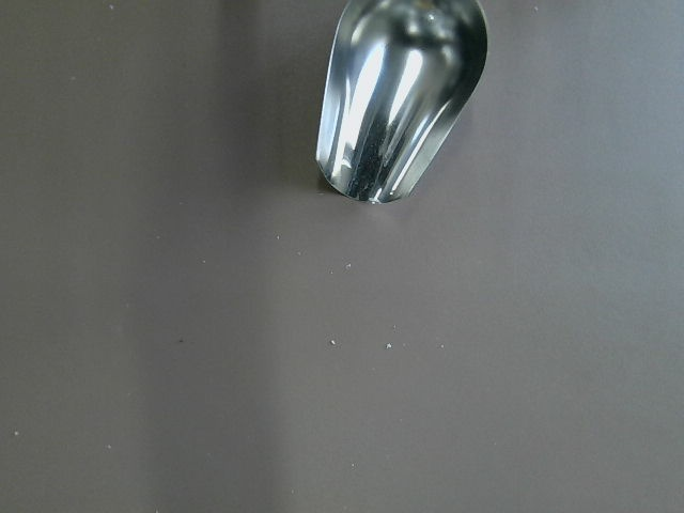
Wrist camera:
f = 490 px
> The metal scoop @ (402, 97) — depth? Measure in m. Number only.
0.328
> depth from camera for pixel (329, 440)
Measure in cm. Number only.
35.0
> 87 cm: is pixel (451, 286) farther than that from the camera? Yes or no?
no
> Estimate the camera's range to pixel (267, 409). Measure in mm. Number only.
349
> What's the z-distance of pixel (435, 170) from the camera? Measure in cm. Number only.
35.2
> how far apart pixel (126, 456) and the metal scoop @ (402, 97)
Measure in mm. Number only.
312
